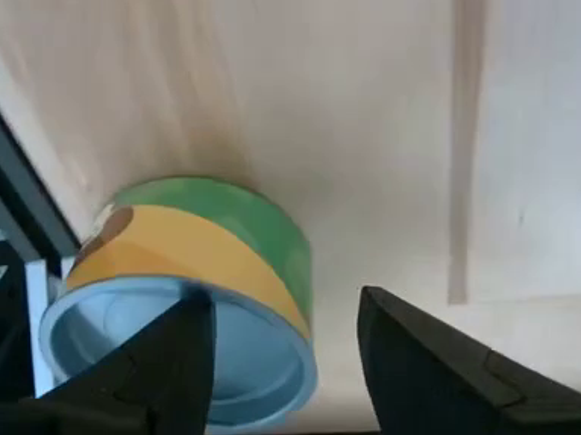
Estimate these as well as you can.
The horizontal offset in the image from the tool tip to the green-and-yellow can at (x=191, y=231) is 0.021 meters left.
